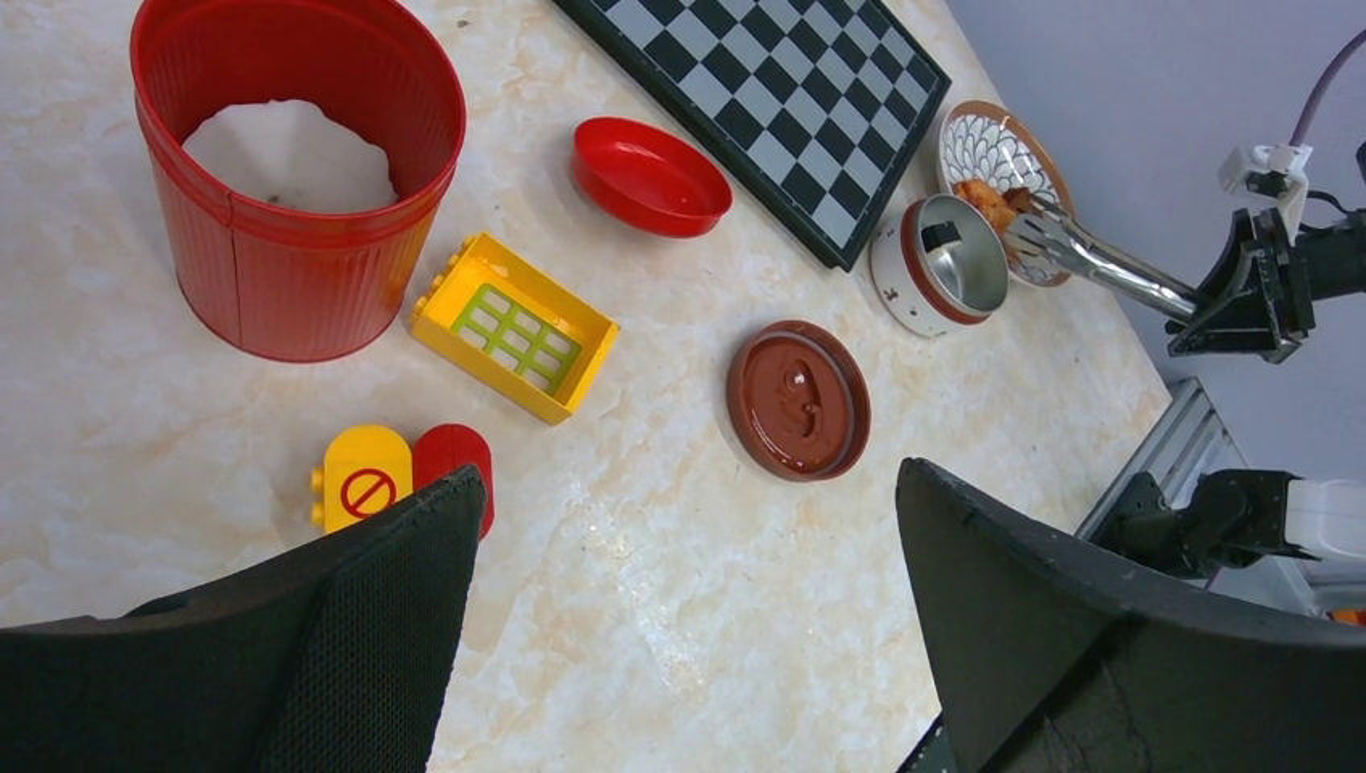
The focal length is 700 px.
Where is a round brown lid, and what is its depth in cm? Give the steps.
Position in the image: (794, 382)
Opposite edges: (762, 330), (835, 475)
Span in the image = √((835 - 762)² + (475 - 330)²) = 162 px
Real span ≈ 11.7 cm
Distance = focal length · real span / span in the image = 700 · 11.7 / 162 = 50.6 cm
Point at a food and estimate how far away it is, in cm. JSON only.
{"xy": [997, 208], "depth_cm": 66.7}
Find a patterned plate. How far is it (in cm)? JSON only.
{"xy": [993, 152], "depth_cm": 71.2}
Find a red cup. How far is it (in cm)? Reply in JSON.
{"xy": [292, 274], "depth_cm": 26.2}
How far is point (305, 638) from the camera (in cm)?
7.8
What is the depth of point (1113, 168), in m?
0.811
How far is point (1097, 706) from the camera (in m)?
0.077
